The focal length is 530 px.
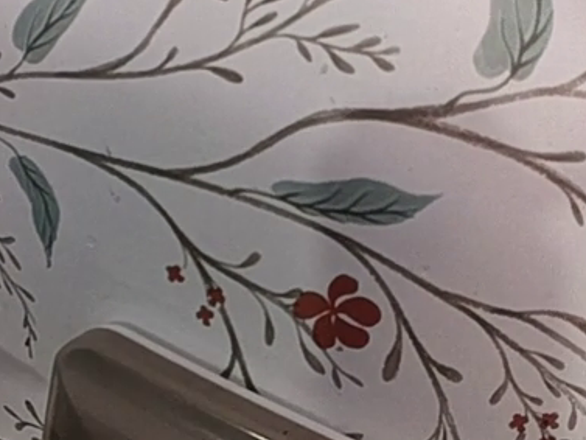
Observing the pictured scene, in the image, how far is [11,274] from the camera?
11.8 cm

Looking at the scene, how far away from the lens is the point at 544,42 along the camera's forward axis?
81 millimetres

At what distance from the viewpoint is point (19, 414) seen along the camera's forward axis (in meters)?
0.127

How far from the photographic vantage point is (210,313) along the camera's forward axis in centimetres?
10.5

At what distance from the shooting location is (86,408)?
94mm

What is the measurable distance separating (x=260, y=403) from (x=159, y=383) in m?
0.021

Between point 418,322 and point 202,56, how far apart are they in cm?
6.4

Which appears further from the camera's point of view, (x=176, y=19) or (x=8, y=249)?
(x=8, y=249)

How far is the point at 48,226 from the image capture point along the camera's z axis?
11.2 centimetres

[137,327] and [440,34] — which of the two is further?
[137,327]

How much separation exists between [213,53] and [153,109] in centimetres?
1.7

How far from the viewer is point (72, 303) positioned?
0.114 m

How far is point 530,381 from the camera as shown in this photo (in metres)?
0.091

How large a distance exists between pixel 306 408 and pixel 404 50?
0.233ft

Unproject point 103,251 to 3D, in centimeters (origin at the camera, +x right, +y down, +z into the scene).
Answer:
(-4.1, 0.6, 11.0)

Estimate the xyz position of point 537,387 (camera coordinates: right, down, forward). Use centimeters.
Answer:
(4.7, 3.1, 9.1)

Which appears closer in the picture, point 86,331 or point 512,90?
point 512,90

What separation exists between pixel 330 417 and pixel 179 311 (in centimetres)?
3.8

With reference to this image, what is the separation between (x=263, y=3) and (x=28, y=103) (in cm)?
5.8

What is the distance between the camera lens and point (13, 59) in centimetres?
10.8

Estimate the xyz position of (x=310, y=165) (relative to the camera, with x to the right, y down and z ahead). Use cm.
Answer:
(0.3, -1.0, 9.5)
